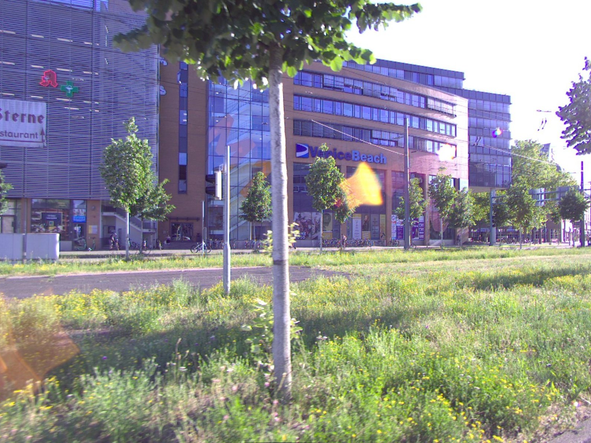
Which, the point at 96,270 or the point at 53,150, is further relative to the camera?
the point at 53,150

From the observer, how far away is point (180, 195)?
41.7m

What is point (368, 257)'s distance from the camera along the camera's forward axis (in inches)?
795

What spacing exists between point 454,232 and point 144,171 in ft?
177

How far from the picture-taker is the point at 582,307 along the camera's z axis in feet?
20.5

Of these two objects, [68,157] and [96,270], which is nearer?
[96,270]

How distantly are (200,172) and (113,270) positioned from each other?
2999cm

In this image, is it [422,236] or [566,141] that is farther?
[422,236]

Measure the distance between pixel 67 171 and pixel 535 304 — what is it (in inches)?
1454

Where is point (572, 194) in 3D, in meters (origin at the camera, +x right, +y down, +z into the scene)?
(29.21, -2.75, 39.56)

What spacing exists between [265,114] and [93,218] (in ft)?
120

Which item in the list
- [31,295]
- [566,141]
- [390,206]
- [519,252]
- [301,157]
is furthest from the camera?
[390,206]

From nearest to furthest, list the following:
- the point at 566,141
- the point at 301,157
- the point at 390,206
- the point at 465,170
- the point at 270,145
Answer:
the point at 270,145 < the point at 566,141 < the point at 301,157 < the point at 390,206 < the point at 465,170

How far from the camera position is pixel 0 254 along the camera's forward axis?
14.6 metres

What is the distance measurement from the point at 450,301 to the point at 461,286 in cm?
276

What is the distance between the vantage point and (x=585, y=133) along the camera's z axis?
10.0m

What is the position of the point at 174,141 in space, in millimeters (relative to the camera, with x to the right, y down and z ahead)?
(-14060, -8902, 41709)

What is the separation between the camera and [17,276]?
1189 cm

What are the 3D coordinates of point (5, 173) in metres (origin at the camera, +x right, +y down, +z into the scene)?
(-25.65, -4.08, 31.24)

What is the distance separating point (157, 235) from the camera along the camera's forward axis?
40.7 m

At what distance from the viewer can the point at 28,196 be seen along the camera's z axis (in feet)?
106

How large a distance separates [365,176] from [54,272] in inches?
2053

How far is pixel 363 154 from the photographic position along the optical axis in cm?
5036
